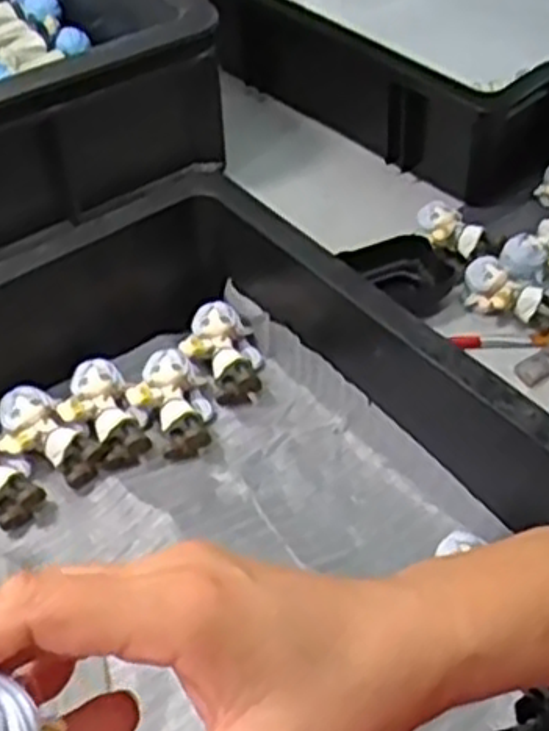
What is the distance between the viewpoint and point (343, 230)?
0.62m

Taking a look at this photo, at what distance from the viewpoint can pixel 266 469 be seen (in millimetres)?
492

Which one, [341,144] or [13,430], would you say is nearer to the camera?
[13,430]

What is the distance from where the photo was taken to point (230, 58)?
0.71m

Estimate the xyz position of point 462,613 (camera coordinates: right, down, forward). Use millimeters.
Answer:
(54, 71, 266)

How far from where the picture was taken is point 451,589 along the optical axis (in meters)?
0.27

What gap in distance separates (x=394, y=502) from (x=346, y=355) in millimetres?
79

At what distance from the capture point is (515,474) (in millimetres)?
414

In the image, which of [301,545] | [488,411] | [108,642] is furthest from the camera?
[301,545]

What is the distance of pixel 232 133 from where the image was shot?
70.2 centimetres

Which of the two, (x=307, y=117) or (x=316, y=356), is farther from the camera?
(x=307, y=117)

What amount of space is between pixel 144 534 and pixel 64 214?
0.23 m

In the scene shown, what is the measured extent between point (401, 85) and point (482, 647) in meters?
0.42

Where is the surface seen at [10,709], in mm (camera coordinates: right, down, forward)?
(-63, 83, 229)

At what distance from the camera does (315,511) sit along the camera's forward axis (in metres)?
0.47

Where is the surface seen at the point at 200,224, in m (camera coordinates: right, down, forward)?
(-0.040, -0.078, 0.527)

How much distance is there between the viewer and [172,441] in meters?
0.50

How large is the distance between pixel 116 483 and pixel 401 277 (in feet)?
0.73

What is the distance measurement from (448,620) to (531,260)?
1.116ft

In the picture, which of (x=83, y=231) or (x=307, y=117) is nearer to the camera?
(x=83, y=231)

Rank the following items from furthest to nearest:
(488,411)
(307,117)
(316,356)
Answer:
(307,117)
(316,356)
(488,411)

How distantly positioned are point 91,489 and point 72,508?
1.3cm

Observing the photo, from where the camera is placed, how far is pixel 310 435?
0.51 meters
